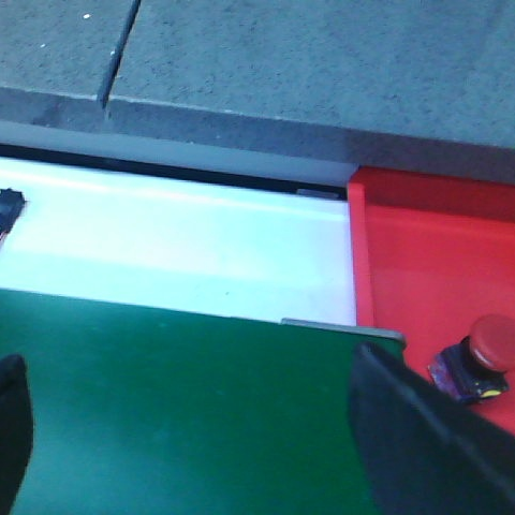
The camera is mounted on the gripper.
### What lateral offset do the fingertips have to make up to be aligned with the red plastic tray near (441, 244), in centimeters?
right by 21.7 cm

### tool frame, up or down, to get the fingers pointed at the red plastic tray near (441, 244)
down

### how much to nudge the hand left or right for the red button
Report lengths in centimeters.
right by 18.8 cm

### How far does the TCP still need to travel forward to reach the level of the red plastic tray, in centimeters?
approx. 33.6 cm

